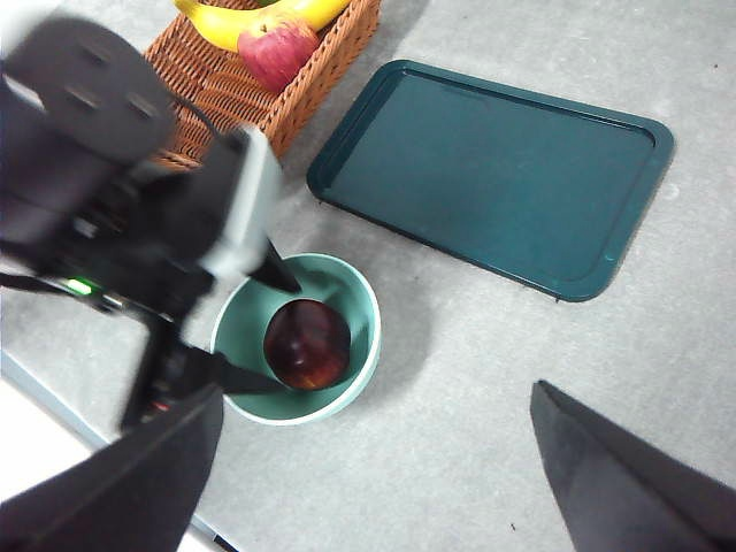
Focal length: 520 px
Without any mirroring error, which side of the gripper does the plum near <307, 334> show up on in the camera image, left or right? left
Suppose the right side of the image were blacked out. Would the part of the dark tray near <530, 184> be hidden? yes
